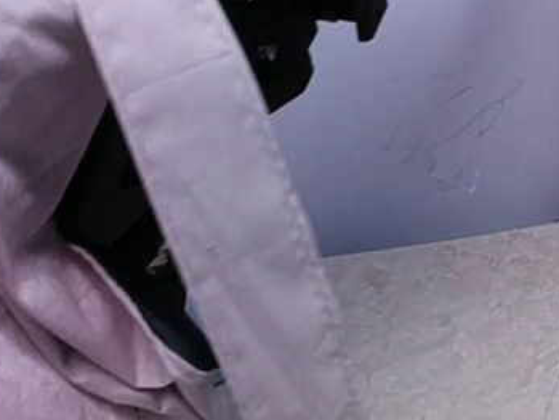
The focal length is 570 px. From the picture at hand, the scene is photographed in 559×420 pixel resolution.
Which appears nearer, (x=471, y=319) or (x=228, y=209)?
(x=228, y=209)

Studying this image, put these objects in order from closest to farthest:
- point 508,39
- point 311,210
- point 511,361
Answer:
point 511,361 < point 508,39 < point 311,210

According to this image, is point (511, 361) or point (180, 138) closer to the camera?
point (180, 138)

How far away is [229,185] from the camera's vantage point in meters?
0.093

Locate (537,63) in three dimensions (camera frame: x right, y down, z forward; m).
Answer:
(0.293, -0.169, 0.586)

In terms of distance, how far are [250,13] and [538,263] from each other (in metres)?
0.473

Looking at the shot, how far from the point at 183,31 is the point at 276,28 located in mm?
45

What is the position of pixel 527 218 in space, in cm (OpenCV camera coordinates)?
(31.0, 1.3, 66.3)

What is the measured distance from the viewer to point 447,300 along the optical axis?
1.670 feet

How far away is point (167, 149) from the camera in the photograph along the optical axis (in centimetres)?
8.7

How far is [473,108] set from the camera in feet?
2.091

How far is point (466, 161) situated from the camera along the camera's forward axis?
0.666 meters

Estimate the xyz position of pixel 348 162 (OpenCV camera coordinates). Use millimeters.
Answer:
(89, -61, 730)

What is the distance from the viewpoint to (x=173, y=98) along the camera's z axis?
8.8cm

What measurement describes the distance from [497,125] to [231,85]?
1.991ft

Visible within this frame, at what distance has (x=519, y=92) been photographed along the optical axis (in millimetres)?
607

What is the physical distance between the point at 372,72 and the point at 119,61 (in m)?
0.620

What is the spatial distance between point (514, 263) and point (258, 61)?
46.6 centimetres

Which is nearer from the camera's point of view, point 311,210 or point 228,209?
point 228,209

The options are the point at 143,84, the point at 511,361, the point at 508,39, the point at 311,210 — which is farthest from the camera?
the point at 311,210

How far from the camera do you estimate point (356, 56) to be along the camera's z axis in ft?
2.196

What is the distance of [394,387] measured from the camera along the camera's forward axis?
0.418 metres

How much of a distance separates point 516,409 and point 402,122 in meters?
0.416
